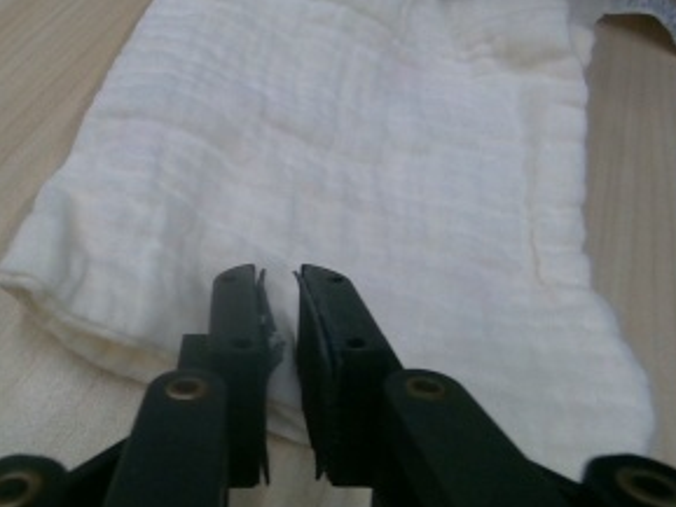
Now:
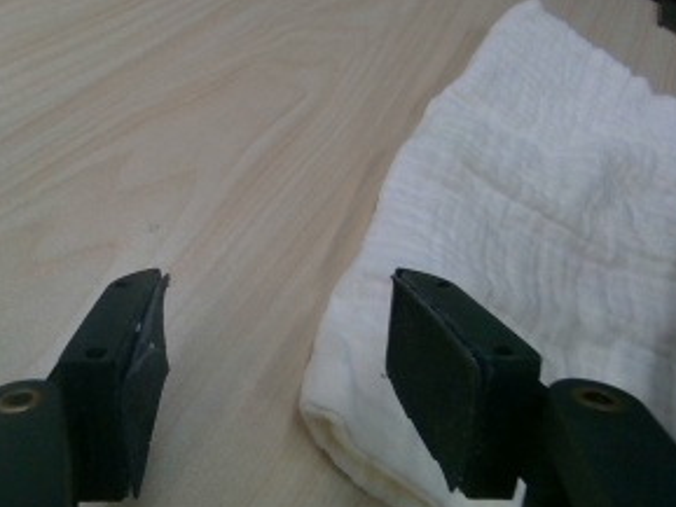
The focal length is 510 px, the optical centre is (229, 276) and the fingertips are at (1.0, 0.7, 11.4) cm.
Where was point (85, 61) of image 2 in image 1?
out of view
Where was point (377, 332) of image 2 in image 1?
[110, 179]
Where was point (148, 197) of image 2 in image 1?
out of view
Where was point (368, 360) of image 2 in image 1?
[98, 214]
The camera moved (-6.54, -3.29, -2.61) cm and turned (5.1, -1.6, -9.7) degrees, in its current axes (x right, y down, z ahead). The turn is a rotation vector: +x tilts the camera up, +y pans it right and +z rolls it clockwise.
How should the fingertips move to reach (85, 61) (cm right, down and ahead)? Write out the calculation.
Same point in image 1: out of view, so can't triangulate
Estimated depth ~ 19.6 cm
Right of the camera = (x - centre x) * depth / focal length = (85 - 229) * 19.6 / 510 = -5.5 cm
Down from the camera = (y - centre y) * depth / focal length = (61 - 276) * 19.6 / 510 = -8.3 cm
From the fingertips = (right, down, depth) - fingertips = (-5.5, -8.3, 19.6) - (1.0, 0.7, 11.4) = (-6.5, -9.0, 8.2) cm
If I closed now, would that point be between the fingertips? no
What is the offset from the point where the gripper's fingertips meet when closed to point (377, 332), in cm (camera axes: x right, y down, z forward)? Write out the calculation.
Same point in image 1: (110, 179)
Lens distortion: small
Without the rotation = (110, 179) rotated by (-5.1, 1.6, 9.7) degrees = (140, 209)
Disparity in x = 140 - 377 = -237 px
Pixels from centre = 140 - 229 = -89 px
Depth = (focal length * move right - pixels from centre * move ahead) / disparity = (510 * (-6.54) - (-89) * (-2.61)) / (-237) = (-3335.4 - 232.29) / (-237) = -3567.69 / (-237) = 15.1 cm
Right of the camera = (x - centre x) * depth / focal length = (377 - 229) * 15.1 / 510 = 4.4 cm
Down from the camera = (y - centre y) * depth / focal length = (332 - 276) * 15.1 / 510 = 1.7 cm
From the fingertips = (right, down, depth) - fingertips = (4.4, 1.7, 15.1) - (1.0, 0.7, 11.4) = (3.4, 1.0, 3.7) cm
If I closed now, would that point be between the fingertips? no
